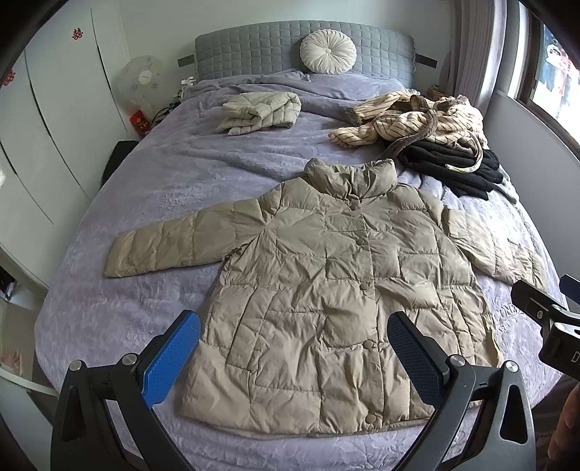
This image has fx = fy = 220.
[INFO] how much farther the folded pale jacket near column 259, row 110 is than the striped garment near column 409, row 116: 19.8 cm.
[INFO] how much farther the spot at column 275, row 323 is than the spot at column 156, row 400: 28.9 cm.
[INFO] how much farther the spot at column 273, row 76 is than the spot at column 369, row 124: 34.9 cm.
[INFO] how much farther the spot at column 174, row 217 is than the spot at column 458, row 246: 14.5 cm.
